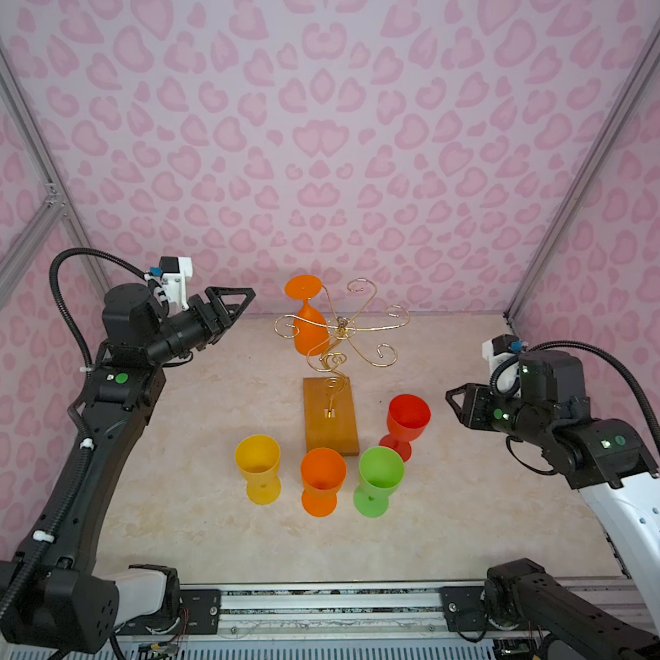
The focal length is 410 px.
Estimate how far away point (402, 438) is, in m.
0.866
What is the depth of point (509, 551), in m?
0.818
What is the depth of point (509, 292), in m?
1.206
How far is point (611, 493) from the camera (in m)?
0.429
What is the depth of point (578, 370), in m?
0.493
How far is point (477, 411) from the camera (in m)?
0.609
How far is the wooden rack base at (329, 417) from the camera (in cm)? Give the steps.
Edges: (304, 418), (354, 416)
Real span ≈ 12.2 cm
Span in the image = √((354 - 304)² + (418 - 416)²) = 50 px
Distance = focal length × real span / span in the image = 410 × 12.2 / 50 = 100.0 cm
